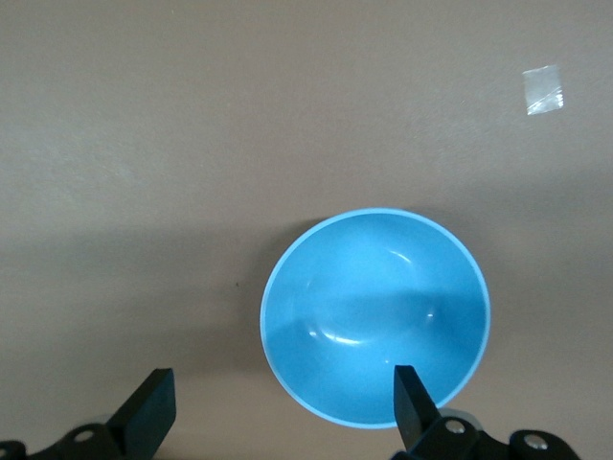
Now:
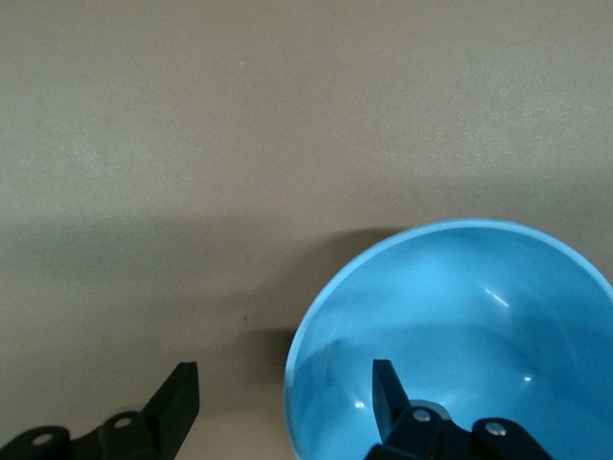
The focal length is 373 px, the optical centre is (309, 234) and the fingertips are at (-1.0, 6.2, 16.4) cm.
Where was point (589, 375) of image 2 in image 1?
[464, 322]
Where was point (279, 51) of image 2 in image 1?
[254, 95]
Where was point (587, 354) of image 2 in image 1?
[463, 307]
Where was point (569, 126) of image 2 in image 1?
[461, 142]
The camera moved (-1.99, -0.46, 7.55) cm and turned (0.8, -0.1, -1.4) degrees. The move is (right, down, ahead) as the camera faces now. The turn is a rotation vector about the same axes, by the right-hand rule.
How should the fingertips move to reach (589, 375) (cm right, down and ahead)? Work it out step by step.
In image 1: (464, 322)
Lens distortion: small
Without the rotation = (464, 322) rotated by (-0.8, 0.1, 1.4) degrees = (463, 331)
Disparity in x = 463 − 589 = -126 px
Pixels from centre = 463 − 309 = 154 px
Depth = (focal length × move right − pixels from centre × move ahead) ÷ disparity = (373 × (-1.99) − 154 × 7.55) ÷ (-126) = (-742.27 − 1162.7) ÷ (-126) = -1904.97 ÷ (-126) = 15.1 cm
Right of the camera ≈ 11.5 cm
Down from the camera ≈ 5.8 cm
Offset = (right, down, depth) − fingertips = (11.5, 5.8, 15.1) − (-1.0, 6.2, 16.4) = (12.5, -0.4, -1.3) cm
Between the fingers? no
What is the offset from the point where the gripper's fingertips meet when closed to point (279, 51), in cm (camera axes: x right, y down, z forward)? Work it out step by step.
In image 1: (254, 95)
Lens distortion: small
Without the rotation = (254, 95) rotated by (-0.8, 0.1, 1.4) degrees = (258, 100)
Disparity in y = 100 − 51 = 49 px
Pixels from centre = 100 − 234 = -134 px
Depth = (focal length × move down − pixels from centre × move ahead) ÷ disparity = (373 × (-0.46) − (-134) × 7.55) ÷ 49 = (-171.58 − (-1011.7)) ÷ 49 = 840.12 ÷ 49 = 17.1 cm
Right of the camera = (x − centre x) × depth ÷ focal length = (279 − 309) × 17.1 ÷ 373 = -1.4 cm
Down from the camera = (y − centre y) × depth ÷ focal length = (51 − 234) × 17.1 ÷ 373 = -8.4 cm
Offset = (right, down, depth) − fingertips = (-1.4, -8.4, 17.1) − (-1.0, 6.2, 16.4) = (-0.4, -14.6, 0.7) cm
Between the fingers? no
